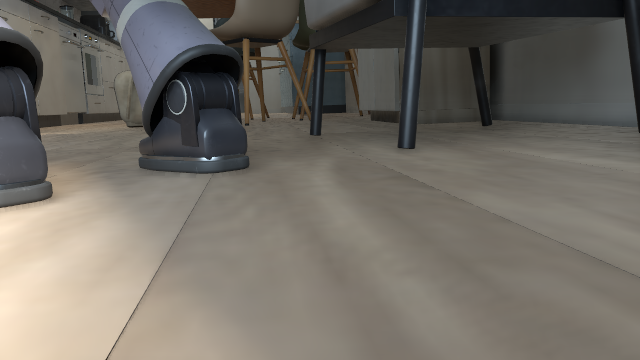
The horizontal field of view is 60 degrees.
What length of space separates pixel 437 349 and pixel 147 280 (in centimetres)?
15.6

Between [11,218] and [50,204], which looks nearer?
[11,218]

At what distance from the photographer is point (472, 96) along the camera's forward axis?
204.2 cm

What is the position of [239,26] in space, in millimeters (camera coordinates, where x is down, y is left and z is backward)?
(-746, 391, -2670)

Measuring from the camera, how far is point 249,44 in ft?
9.389

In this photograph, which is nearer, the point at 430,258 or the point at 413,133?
the point at 430,258

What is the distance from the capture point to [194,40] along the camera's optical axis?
73.6 centimetres

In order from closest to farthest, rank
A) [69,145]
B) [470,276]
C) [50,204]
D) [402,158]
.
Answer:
[470,276]
[50,204]
[402,158]
[69,145]

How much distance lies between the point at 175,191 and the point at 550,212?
369mm

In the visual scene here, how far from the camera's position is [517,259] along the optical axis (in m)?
0.289

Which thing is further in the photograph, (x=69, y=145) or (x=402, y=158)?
(x=69, y=145)

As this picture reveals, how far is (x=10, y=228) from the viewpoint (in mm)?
422

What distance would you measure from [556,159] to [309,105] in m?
4.726

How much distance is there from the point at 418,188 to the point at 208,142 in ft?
1.027

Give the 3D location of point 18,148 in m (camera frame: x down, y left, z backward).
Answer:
(-0.031, 0.293, -0.534)

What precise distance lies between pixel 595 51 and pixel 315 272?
1.473 m

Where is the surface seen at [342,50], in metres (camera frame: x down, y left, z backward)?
(-0.797, -0.139, -3.380)

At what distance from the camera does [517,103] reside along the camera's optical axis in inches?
76.28

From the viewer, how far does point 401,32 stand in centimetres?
119.5

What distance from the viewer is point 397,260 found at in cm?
29.6

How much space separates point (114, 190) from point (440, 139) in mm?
772

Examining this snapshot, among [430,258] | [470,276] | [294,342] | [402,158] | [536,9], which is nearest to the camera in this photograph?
[294,342]

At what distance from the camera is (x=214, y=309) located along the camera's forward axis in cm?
23.4
